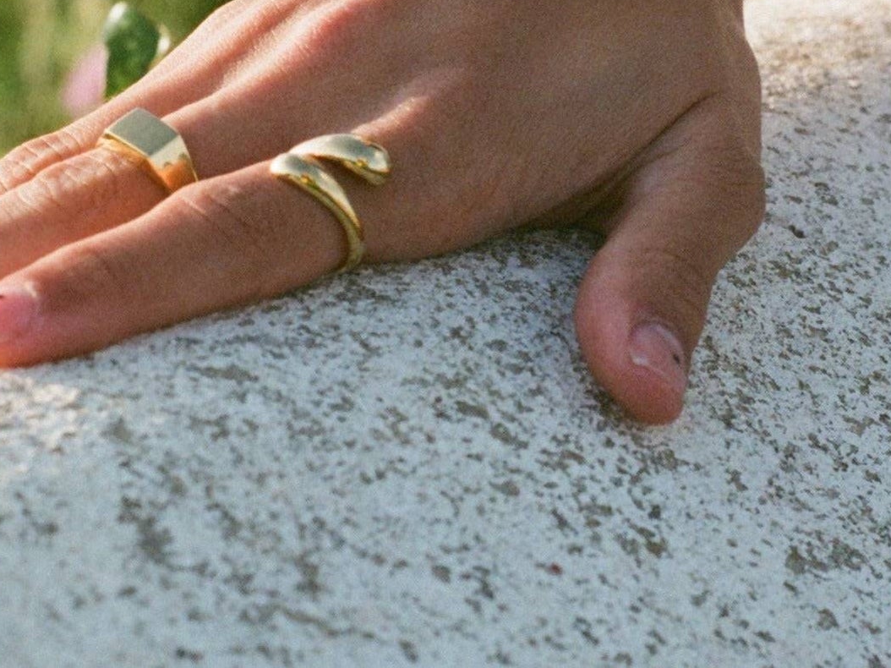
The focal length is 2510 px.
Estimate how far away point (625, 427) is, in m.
0.356
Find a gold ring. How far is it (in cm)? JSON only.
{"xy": [329, 185], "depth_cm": 37.1}
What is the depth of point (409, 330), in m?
0.362
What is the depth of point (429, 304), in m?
0.369
